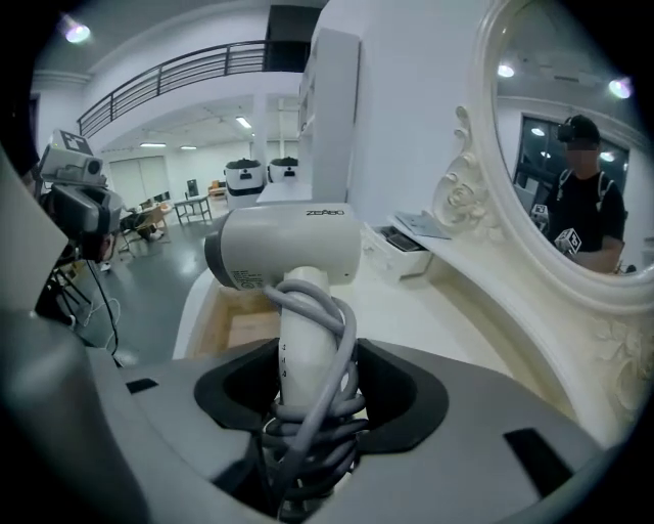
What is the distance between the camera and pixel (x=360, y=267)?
Looks like 35.3 centimeters.
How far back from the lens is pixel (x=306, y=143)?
It's roughly 122.5 centimeters from the lens.
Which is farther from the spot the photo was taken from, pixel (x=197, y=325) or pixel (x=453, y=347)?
Pixel (x=197, y=325) is farther.
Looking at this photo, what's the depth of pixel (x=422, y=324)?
Approximately 23.1 centimeters.
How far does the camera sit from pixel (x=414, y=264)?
That's 29.5 centimeters.
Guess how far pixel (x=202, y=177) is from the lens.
It's 378.6 centimeters away.
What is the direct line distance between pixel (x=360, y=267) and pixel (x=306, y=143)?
I get 145.6 centimeters.
